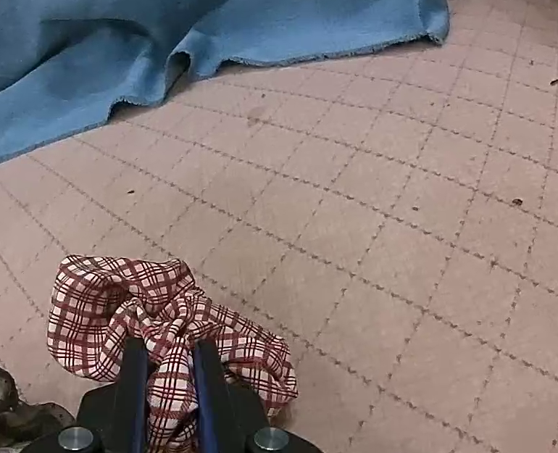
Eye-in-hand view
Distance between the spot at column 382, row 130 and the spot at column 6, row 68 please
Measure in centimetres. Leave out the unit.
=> 34.5
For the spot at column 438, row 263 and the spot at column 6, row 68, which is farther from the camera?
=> spot at column 6, row 68
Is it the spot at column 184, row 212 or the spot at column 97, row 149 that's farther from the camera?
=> spot at column 97, row 149
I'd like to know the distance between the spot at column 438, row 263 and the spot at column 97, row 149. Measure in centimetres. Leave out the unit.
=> 24.6
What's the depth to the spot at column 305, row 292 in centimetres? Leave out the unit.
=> 18.3
